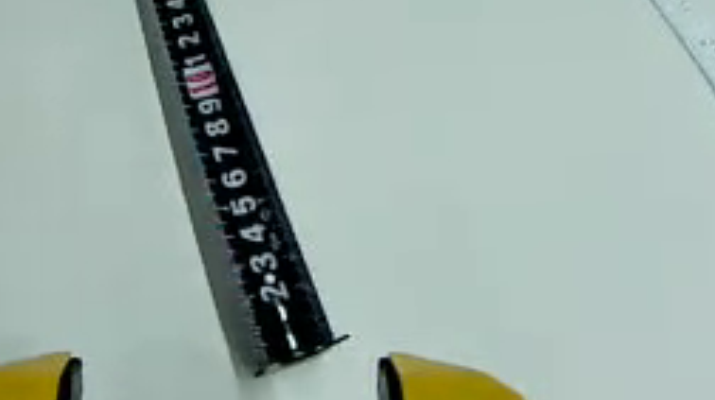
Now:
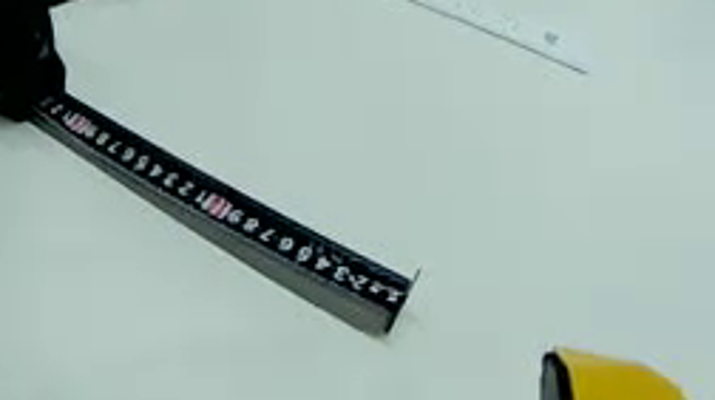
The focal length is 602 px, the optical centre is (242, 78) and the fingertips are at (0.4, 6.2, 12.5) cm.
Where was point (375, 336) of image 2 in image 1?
[246, 373]
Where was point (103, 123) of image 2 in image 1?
out of view
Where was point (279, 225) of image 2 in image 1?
[245, 148]
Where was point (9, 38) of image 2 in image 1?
out of view
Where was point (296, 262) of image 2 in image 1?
[224, 213]
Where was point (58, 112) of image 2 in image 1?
out of view
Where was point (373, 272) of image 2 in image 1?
[300, 290]
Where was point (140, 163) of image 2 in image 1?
out of view
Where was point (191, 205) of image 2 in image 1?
[175, 64]
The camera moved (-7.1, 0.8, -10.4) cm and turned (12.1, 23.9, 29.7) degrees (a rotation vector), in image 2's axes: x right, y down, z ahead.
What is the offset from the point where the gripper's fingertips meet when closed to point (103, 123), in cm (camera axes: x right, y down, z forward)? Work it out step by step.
Same point in image 1: out of view, so can't triangulate
Depth by eye ≈ 33.4 cm
Right of the camera ≈ -7.9 cm
Down from the camera ≈ 2.6 cm
Offset = (right, down, depth) − fingertips = (-7.9, 2.6, 33.4) − (0.4, 6.2, 12.5) = (-8.3, -3.6, 20.9) cm
Between the fingers? no
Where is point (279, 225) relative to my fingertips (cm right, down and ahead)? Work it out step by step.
Same point in image 1: (245, 148)
Lens distortion: small
With the camera's turn undone = (245, 148) rotated by (-12.1, -23.9, -29.7) degrees = (61, 346)
Disparity in x = 61 − 279 = -218 px
Pixels from centre = 61 − 242 = -181 px
Depth = (focal length × move right − pixels from centre × move ahead) / disparity = (602 × (-7.1) − (-181) × (-10.4)) / (-218) = (-4274.2 − 1882.4) / (-218) = -6156.6 / (-218) = 28.2 cm
Right of the camera ≈ 1.8 cm
Down from the camera ≈ 7.1 cm
Offset = (right, down, depth) − fingertips = (1.8, 7.1, 28.2) − (0.4, 6.2, 12.5) = (1.4, 0.9, 15.7) cm
Between the fingers? no
